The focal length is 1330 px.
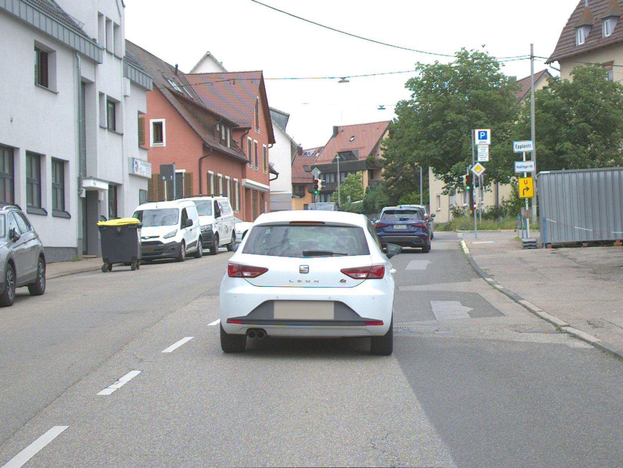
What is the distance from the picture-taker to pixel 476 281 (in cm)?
2613

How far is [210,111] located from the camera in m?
67.3

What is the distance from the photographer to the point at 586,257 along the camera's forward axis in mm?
32832

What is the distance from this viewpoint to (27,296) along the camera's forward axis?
2356cm

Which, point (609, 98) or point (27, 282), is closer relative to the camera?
point (27, 282)

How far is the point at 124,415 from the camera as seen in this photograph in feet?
31.5

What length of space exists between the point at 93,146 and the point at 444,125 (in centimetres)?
3838

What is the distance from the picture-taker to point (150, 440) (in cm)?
870

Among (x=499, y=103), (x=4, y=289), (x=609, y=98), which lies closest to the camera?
(x=4, y=289)

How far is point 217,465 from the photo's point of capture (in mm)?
7788

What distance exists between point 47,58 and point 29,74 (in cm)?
174

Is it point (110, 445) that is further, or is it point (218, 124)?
point (218, 124)

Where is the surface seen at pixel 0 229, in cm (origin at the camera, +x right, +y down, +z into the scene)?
(-562, -8, 2418)

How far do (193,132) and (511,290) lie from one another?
42.5 meters

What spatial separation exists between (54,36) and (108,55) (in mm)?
5031

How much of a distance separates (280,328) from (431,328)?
4.64 metres

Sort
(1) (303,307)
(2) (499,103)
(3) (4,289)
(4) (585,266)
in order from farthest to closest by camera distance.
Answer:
1. (2) (499,103)
2. (4) (585,266)
3. (3) (4,289)
4. (1) (303,307)

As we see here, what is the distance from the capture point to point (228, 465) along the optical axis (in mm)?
7844

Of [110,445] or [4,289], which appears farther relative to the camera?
[4,289]

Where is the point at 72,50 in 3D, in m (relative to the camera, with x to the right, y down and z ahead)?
(-7.43, -5.66, 41.54)

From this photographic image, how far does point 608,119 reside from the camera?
221 ft

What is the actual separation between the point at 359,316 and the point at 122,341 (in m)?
3.79

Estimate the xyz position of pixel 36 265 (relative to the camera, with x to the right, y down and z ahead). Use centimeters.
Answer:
(-466, 52, 2270)
